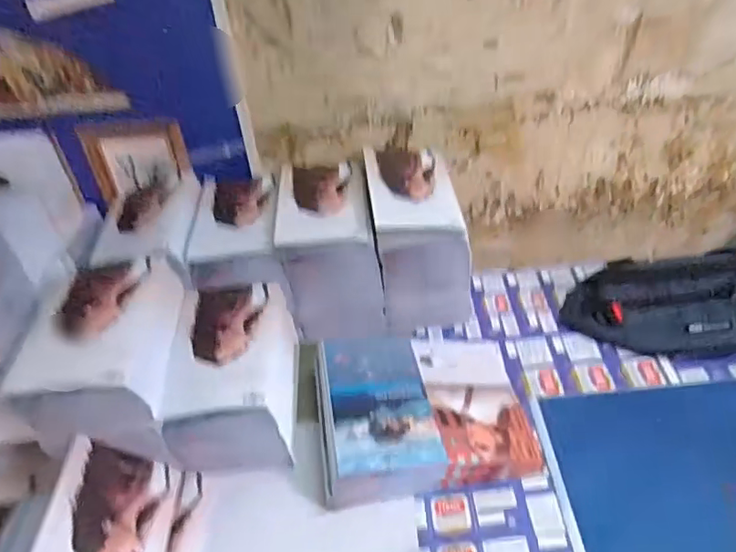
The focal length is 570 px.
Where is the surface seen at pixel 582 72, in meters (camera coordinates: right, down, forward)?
(0.278, -0.263, 0.719)

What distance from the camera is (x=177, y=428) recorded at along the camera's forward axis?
21.95 inches

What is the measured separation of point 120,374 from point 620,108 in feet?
2.243

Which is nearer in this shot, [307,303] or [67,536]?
[67,536]

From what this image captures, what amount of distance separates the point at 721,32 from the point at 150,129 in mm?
738

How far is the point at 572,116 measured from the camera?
2.479 feet

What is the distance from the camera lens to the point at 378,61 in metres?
0.703

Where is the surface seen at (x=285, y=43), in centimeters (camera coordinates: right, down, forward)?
(-9.5, -27.3, 68.2)

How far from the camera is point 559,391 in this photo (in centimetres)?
62.5

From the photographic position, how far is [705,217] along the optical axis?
87.5cm

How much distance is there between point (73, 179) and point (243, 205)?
228mm

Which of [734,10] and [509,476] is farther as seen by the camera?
[734,10]

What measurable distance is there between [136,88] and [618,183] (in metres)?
0.666

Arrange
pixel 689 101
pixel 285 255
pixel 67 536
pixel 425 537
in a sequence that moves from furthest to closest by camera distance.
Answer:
pixel 689 101, pixel 285 255, pixel 425 537, pixel 67 536

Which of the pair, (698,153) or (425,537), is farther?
(698,153)

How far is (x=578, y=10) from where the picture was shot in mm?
674

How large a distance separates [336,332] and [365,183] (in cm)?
19.1

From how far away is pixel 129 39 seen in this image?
2.225 ft

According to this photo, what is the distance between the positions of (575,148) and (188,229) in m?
0.530

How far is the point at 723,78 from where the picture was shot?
733 millimetres

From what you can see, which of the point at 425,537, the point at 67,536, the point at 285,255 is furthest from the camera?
the point at 285,255

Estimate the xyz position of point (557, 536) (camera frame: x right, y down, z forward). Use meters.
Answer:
(0.171, 0.234, 0.495)

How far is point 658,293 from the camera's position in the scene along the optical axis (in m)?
0.663
